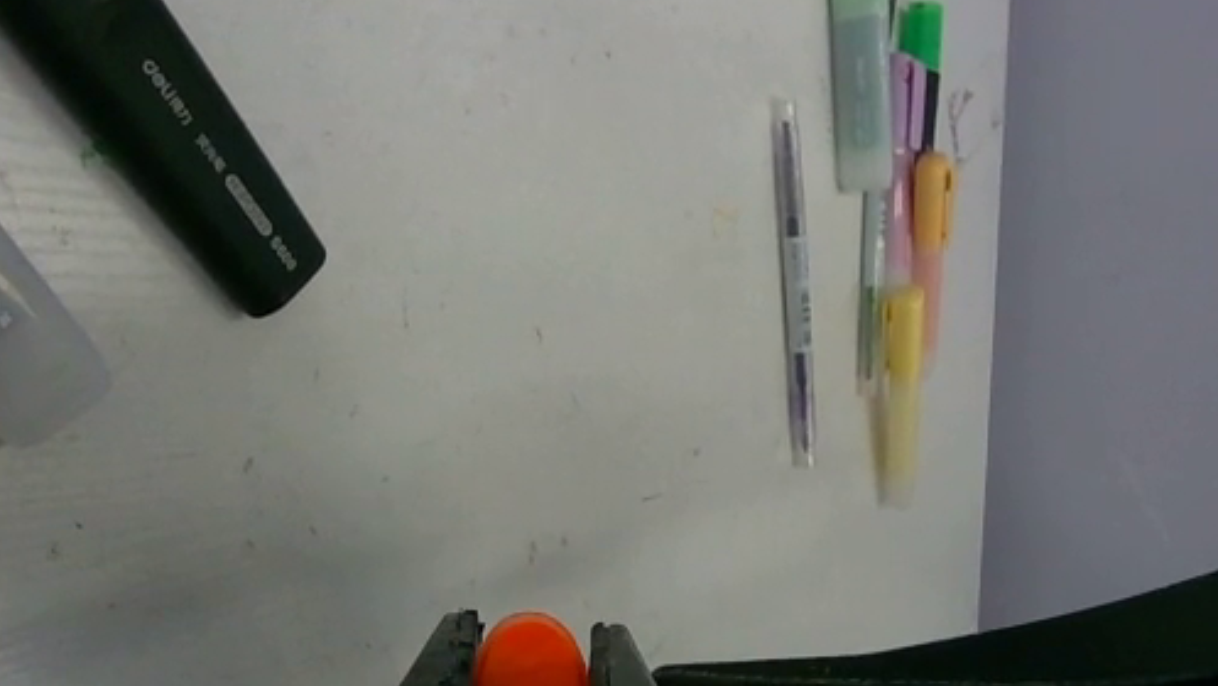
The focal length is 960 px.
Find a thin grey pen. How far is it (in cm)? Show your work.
Location: (783, 113)
Edge pixels: (784, 101), (806, 465)
Span in the image = sqrt((806 - 784)^2 + (465 - 101)^2) = 365 px
Real span: about 15.4 cm
Distance = focal length * real span / span in the image = 960 * 15.4 / 365 = 40.5 cm
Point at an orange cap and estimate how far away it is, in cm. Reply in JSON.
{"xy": [533, 679], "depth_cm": 12.3}
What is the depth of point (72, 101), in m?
0.17
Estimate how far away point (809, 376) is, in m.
0.41
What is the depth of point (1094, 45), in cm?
61.6
